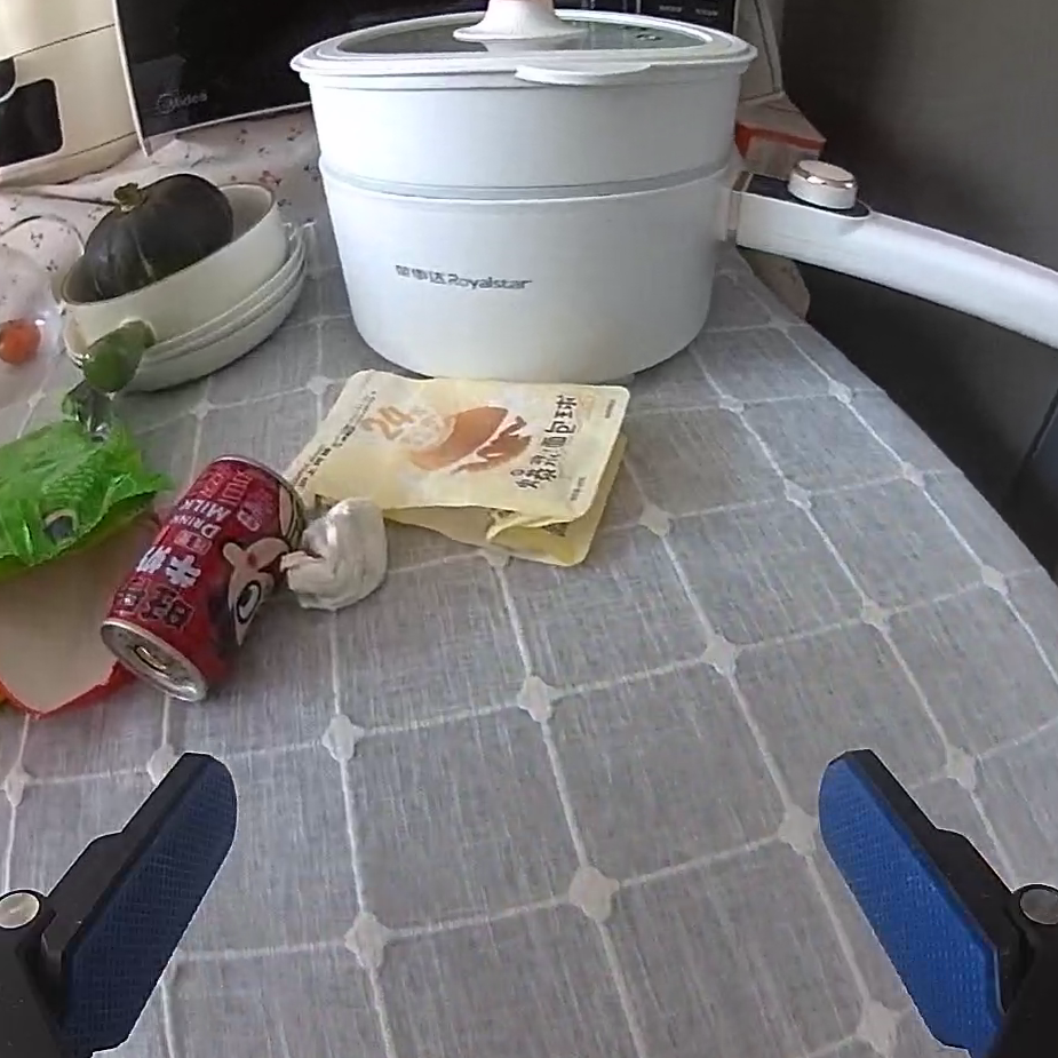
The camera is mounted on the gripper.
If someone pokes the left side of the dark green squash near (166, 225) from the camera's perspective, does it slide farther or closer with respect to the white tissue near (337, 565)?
Closer.

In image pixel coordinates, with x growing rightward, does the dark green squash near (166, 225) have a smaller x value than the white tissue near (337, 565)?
Yes.

